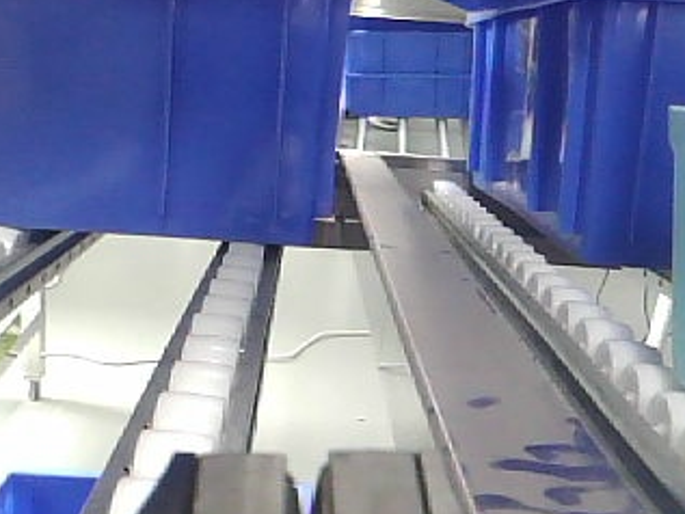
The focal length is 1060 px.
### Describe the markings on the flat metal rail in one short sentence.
The near end of the metal rail has irregular blue-purple smudges on it.

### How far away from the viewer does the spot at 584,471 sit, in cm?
30.6 centimetres.

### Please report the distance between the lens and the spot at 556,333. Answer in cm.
52.2 centimetres.

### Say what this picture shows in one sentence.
Large blue plastic bins sit above tracks of white rollers, with a flat metal rail running between them and dark gripper fingers at the bottom edge.

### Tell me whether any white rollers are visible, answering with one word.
Yes

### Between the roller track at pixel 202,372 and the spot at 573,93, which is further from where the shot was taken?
The spot at 573,93.

